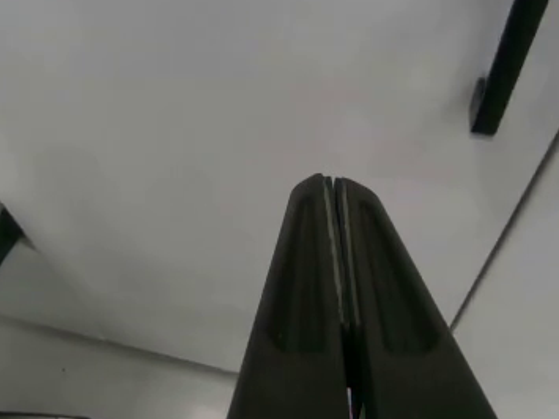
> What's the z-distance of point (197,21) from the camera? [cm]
Approximately 22 cm.
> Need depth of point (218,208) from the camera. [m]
Approximately 0.34 m.
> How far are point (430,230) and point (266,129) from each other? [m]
Approximately 0.12 m.
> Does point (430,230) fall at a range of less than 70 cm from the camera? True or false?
True.
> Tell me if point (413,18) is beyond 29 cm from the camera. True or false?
False.
